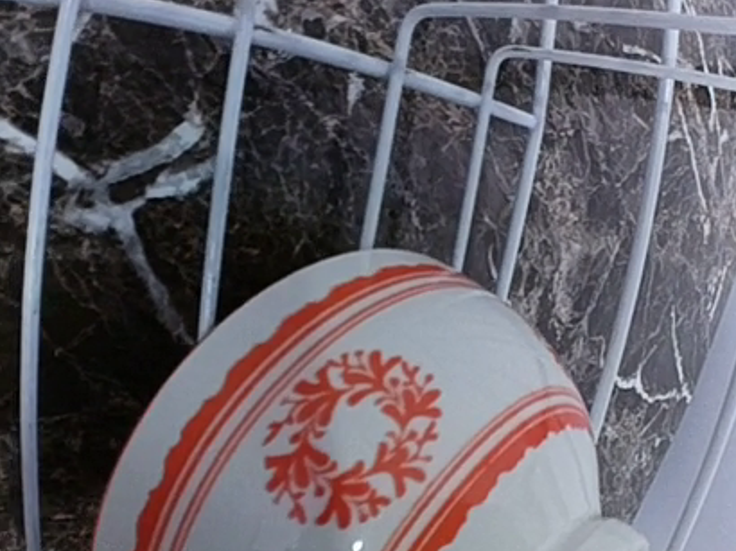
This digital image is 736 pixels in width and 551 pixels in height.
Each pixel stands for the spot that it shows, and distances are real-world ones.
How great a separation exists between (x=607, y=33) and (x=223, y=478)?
7.97 inches

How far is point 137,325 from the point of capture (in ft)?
0.368

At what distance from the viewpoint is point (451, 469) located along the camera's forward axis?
7.5 cm

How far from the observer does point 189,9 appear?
104mm

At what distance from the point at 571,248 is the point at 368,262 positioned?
0.142 meters

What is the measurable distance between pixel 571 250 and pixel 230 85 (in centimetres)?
14.4

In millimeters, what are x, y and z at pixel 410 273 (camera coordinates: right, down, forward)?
(6, 0, 92)

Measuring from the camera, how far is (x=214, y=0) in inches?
4.21

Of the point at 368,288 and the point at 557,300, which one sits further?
the point at 557,300

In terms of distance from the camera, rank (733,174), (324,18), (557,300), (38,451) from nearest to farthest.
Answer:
1. (38,451)
2. (324,18)
3. (557,300)
4. (733,174)

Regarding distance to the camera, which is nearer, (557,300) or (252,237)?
(252,237)

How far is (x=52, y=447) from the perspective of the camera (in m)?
0.104

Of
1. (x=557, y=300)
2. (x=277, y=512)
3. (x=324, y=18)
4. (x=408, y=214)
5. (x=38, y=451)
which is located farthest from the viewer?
(x=557, y=300)

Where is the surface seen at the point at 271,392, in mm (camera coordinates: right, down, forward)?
(-12, 15, 77)

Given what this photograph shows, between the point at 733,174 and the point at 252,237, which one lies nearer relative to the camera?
the point at 252,237

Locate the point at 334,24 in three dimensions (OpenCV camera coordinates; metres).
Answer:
(-0.007, -0.055, 0.126)

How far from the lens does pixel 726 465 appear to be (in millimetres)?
405

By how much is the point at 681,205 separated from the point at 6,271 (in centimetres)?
29.3

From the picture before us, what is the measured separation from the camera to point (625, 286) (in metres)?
0.251

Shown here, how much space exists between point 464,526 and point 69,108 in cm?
9.0

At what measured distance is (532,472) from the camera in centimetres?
8.0

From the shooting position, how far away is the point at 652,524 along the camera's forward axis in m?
0.390

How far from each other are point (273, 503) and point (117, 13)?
0.277 feet
